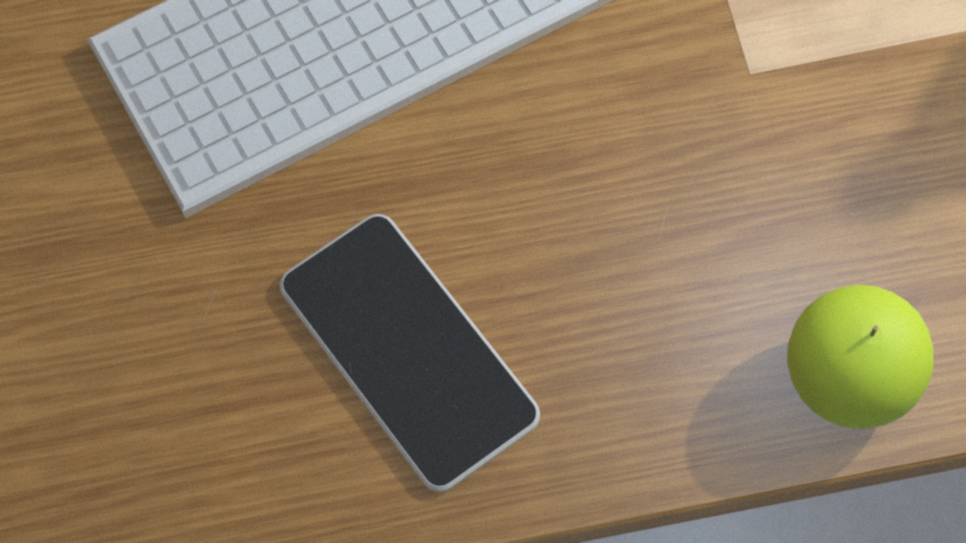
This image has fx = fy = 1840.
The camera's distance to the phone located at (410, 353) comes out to 103 cm.
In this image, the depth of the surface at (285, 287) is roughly 105 cm.
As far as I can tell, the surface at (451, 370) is 103 cm from the camera.
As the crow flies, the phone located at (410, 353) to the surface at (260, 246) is 11 cm.
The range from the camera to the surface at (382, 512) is 100 cm.
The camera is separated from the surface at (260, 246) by 106 cm.
